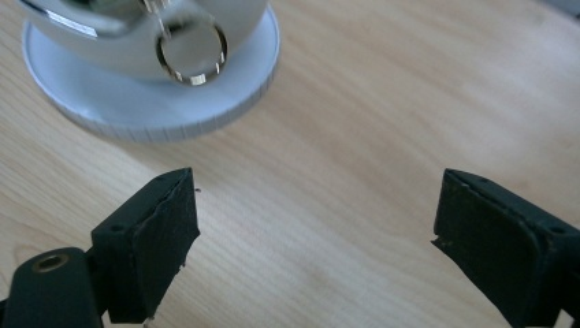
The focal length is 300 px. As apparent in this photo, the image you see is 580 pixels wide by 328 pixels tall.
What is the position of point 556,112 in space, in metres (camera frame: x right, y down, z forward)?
(0.230, -0.044, 0.255)

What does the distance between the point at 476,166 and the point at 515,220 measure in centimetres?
17.5

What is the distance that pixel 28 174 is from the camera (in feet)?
0.55

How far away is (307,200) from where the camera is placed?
0.19m

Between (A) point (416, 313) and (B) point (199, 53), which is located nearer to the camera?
(B) point (199, 53)

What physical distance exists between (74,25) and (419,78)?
23.5cm

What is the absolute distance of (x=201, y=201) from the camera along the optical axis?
0.579 feet

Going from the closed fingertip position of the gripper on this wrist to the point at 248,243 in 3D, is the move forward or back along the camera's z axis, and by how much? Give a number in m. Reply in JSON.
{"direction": "forward", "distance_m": 0.058}

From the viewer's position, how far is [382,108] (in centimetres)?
22.8

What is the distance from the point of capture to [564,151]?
23.7 centimetres

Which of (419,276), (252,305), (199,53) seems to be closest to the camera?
(199,53)

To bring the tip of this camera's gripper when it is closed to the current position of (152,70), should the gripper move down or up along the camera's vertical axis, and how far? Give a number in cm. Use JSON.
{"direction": "up", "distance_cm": 5.2}

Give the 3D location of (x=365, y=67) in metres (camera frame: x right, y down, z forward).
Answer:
(0.063, -0.079, 0.243)

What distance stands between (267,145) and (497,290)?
14.9 centimetres

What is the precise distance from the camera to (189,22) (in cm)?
11.7

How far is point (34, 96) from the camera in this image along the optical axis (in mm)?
188

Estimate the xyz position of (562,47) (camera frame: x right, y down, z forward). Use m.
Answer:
(0.273, -0.117, 0.296)

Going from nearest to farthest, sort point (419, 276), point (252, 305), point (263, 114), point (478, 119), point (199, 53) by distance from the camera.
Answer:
point (199, 53)
point (252, 305)
point (419, 276)
point (263, 114)
point (478, 119)

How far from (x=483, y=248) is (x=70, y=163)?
0.20m

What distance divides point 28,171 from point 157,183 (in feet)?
0.46

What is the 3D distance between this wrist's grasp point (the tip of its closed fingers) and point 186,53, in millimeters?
74

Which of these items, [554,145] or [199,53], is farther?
[554,145]

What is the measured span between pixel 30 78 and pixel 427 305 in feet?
0.94

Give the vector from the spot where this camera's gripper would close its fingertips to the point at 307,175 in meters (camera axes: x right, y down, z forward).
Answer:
(0.003, 0.001, 0.082)

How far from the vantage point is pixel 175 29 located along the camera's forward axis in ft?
0.38

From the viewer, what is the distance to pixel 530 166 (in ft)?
0.74

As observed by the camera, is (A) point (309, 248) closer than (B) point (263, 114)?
Yes
